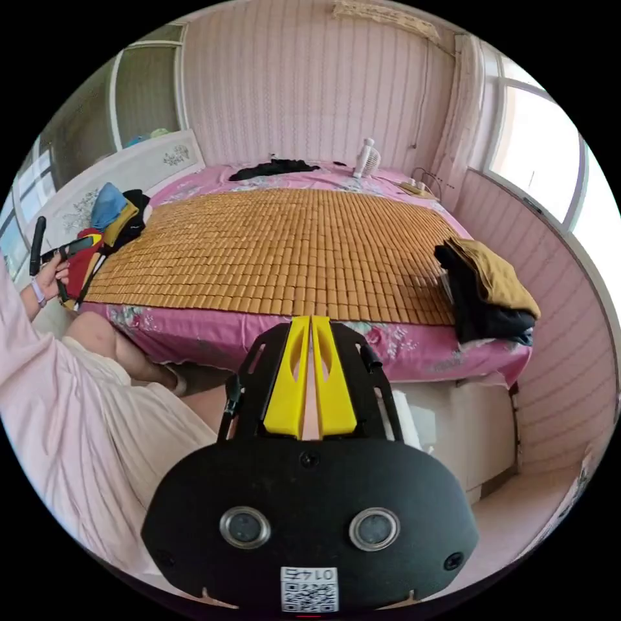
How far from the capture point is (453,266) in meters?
0.393

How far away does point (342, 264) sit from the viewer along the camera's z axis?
1.651ft

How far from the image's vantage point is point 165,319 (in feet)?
1.270

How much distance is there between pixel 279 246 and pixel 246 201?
491 mm

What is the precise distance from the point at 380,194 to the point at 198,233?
102.3 cm

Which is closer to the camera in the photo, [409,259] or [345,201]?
[409,259]

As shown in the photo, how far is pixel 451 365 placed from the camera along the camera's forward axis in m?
0.407

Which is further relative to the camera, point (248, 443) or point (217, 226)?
point (217, 226)

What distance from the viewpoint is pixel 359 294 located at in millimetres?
441

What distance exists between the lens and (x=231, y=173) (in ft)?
3.808

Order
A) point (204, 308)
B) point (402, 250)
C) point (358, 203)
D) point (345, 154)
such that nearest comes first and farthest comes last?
1. point (204, 308)
2. point (402, 250)
3. point (358, 203)
4. point (345, 154)

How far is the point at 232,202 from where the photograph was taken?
0.779 metres

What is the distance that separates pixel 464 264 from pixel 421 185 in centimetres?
114.0

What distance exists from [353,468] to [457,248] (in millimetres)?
576

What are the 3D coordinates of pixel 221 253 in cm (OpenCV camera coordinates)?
(-28.9, -20.5, 52.5)

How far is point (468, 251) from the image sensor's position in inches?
14.42

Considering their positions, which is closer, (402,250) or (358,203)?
(402,250)

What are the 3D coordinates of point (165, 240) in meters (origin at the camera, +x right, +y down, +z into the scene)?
(-0.624, -0.326, 0.588)

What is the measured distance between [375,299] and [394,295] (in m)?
0.059

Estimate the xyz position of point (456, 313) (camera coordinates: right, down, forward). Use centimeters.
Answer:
(38.6, -0.9, 39.0)

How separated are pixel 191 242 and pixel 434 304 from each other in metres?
0.840

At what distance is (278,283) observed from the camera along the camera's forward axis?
452 mm

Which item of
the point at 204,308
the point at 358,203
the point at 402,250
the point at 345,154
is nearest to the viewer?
the point at 204,308
